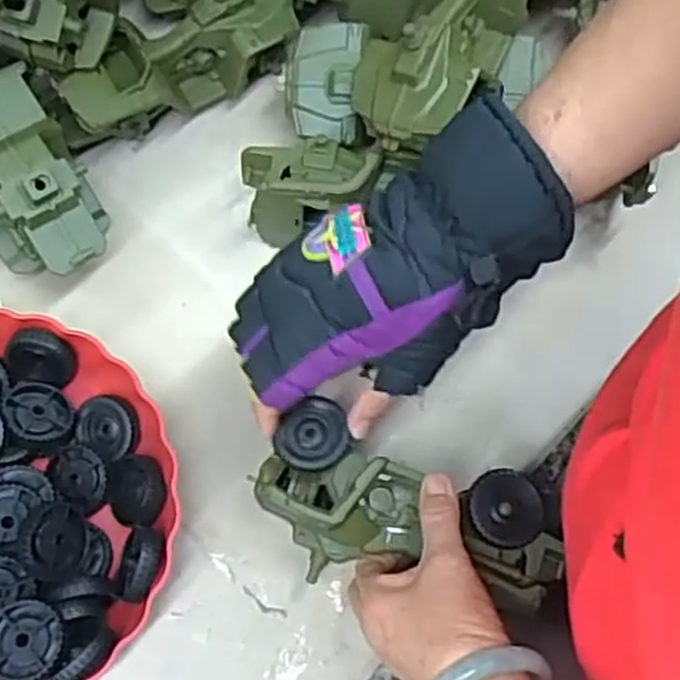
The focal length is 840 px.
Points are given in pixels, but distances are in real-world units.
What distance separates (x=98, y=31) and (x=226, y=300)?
197 mm

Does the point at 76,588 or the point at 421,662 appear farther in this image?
the point at 76,588

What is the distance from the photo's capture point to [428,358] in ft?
1.423

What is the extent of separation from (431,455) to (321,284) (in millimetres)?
183

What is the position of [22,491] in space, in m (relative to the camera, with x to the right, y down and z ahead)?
(-0.185, 0.089, 0.477)

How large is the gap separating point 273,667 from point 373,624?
97mm

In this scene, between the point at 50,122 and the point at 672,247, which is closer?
the point at 50,122

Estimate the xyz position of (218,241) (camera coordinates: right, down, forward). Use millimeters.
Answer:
(-87, -70, 600)

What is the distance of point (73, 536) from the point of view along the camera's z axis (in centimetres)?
47.6

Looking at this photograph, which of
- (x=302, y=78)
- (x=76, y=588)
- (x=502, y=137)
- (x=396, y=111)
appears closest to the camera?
(x=502, y=137)

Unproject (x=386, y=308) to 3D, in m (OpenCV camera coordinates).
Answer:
(0.022, -0.015, 0.409)

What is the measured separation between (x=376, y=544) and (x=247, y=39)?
35.1 centimetres

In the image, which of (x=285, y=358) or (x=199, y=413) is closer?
(x=285, y=358)

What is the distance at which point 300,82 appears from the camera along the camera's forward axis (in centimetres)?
57.8

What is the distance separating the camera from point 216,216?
23.90 inches

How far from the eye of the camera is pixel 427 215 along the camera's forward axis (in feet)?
1.344

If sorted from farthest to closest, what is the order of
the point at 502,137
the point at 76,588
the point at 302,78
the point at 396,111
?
the point at 302,78 > the point at 396,111 > the point at 76,588 > the point at 502,137

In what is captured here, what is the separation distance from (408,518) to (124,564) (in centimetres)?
17.3

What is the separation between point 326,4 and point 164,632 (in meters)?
0.447

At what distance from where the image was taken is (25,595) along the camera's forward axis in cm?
45.9

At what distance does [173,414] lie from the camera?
55.3cm

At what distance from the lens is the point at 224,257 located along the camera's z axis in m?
0.595

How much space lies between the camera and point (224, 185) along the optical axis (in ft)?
2.012
